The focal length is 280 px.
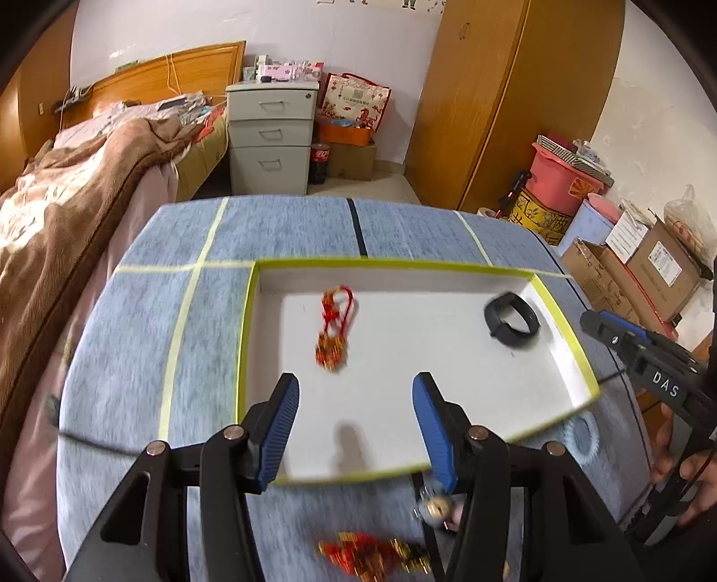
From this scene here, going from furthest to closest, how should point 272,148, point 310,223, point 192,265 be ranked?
point 272,148 → point 310,223 → point 192,265

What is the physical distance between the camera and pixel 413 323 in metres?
0.22

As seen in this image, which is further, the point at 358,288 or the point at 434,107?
the point at 434,107

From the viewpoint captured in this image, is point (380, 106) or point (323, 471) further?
point (380, 106)

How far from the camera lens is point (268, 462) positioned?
70 mm

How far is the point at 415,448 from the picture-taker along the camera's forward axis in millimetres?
153

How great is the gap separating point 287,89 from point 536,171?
3.415 ft

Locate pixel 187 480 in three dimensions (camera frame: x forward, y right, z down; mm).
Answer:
(61, -51, 53)

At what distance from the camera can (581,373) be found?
0.18m

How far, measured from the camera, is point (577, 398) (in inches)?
7.18

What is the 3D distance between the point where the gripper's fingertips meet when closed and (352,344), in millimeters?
66

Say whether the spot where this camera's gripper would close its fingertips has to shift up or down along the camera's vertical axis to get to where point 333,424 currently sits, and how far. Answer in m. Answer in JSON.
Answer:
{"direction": "down", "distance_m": 0.036}

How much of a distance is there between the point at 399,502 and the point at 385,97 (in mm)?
1614

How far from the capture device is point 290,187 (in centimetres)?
123.3

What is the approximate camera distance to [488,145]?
31.39 inches

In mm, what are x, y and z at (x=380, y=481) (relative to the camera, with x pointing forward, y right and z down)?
(138, 15, 101)

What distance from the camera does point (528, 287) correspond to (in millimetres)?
258

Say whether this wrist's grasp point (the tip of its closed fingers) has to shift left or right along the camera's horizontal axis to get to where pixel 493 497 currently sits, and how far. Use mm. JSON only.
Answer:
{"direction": "right", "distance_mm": 34}

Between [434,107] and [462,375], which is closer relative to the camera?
[462,375]

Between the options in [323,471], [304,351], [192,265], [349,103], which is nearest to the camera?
[323,471]

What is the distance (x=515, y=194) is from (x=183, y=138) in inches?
51.32

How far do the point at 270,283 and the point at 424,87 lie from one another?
5.498 feet

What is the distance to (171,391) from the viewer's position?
5.78 inches

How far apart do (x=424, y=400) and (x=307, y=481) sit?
0.233ft

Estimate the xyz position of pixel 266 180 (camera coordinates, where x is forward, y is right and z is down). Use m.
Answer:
(1.174, -0.421, -0.612)

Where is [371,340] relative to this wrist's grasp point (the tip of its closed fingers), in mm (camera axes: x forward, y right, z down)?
(70, 13, -11)

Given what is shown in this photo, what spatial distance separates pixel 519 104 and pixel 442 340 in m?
1.01
